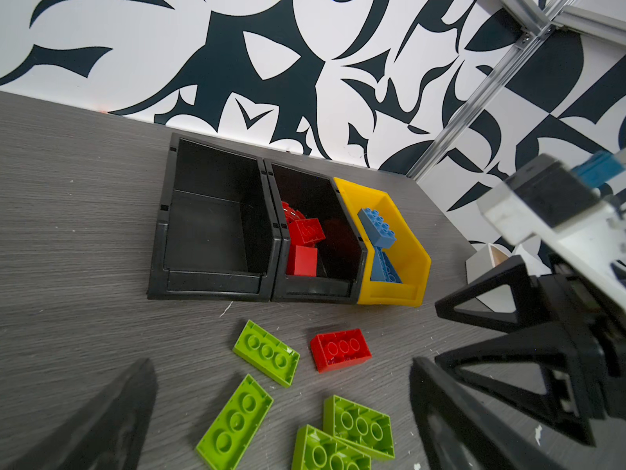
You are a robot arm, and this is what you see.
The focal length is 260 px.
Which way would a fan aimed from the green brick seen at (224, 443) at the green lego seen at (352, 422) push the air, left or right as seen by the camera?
right
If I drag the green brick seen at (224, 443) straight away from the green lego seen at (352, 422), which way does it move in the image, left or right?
left
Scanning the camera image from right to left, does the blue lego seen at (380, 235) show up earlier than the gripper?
yes
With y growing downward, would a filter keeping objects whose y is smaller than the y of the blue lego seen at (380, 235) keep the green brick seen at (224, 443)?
no
